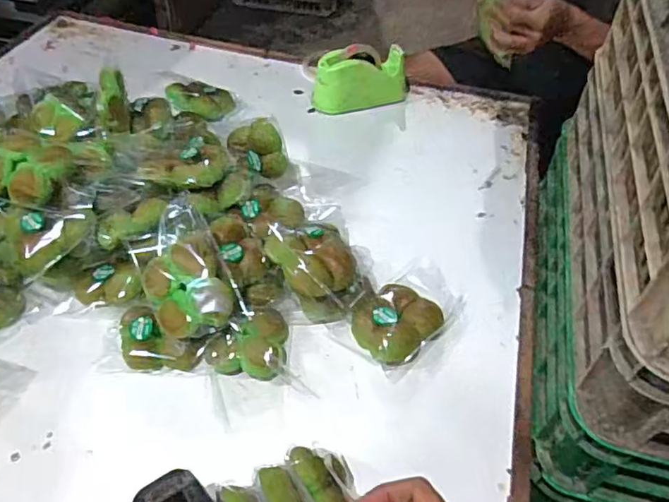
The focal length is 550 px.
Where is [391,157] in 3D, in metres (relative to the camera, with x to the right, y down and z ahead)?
(0.108, -0.179, 1.070)

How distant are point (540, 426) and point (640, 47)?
17.72 inches

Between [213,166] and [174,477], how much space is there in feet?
1.520

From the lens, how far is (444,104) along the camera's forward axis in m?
1.197

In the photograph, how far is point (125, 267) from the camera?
2.526 feet

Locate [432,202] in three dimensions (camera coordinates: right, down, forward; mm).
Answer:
(174, -86, 993)

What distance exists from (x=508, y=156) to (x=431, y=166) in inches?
5.76

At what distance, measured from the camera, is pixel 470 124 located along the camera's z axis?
115.4cm

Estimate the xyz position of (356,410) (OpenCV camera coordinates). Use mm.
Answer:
(27, 203, 695)

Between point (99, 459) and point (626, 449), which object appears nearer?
point (626, 449)

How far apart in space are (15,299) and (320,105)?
0.683m

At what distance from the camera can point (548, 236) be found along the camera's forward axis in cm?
86.9

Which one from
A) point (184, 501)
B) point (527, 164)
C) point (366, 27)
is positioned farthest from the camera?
point (366, 27)

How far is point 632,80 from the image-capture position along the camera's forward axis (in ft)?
2.112

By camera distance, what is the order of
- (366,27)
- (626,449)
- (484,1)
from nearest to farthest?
(626,449) < (484,1) < (366,27)

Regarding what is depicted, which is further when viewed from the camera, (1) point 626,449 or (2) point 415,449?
(2) point 415,449

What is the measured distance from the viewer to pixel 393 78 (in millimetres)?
1149

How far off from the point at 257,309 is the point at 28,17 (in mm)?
1150

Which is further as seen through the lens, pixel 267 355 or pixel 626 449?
pixel 267 355

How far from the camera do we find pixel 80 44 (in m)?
1.249

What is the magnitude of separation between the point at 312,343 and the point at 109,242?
12.21 inches

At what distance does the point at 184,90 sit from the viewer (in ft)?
3.545

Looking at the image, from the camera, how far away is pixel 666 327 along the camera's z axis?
1.530ft
